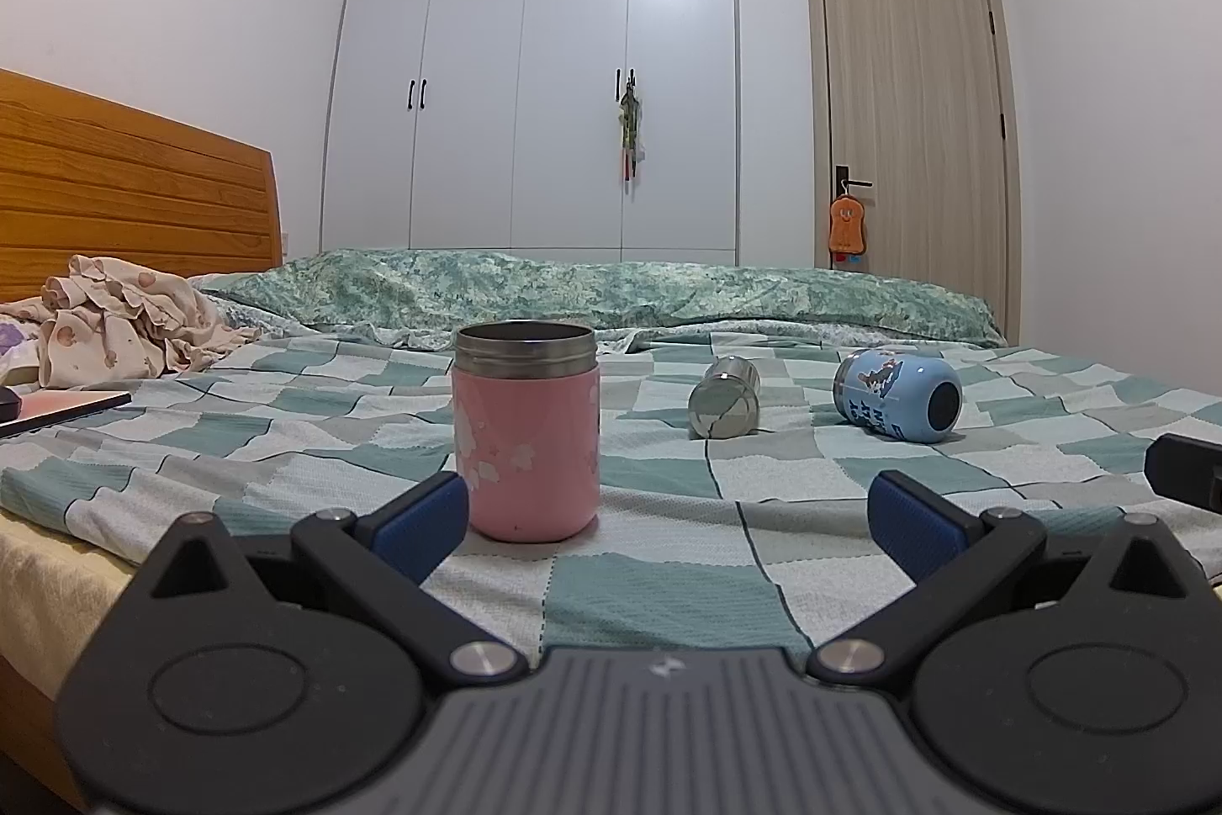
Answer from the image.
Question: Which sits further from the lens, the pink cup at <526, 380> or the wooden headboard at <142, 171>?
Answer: wooden headboard

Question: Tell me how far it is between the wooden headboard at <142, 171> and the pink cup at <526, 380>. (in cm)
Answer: 162.8

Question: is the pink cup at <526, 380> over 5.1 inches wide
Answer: No.

